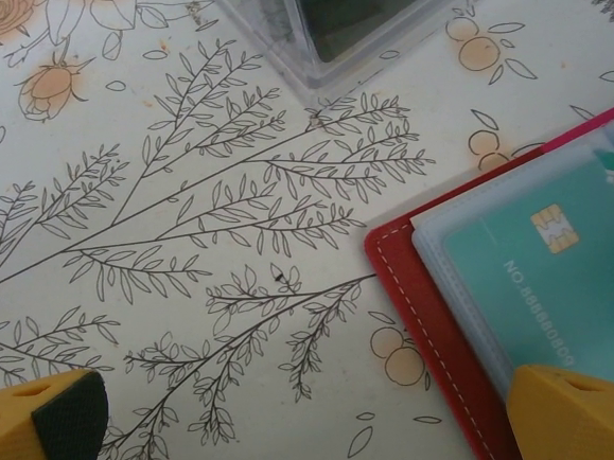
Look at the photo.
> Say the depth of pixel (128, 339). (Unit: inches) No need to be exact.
about 4 in
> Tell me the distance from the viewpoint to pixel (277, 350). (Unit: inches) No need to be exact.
about 4 in
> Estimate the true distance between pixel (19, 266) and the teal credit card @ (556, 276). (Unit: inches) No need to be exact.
about 6 in
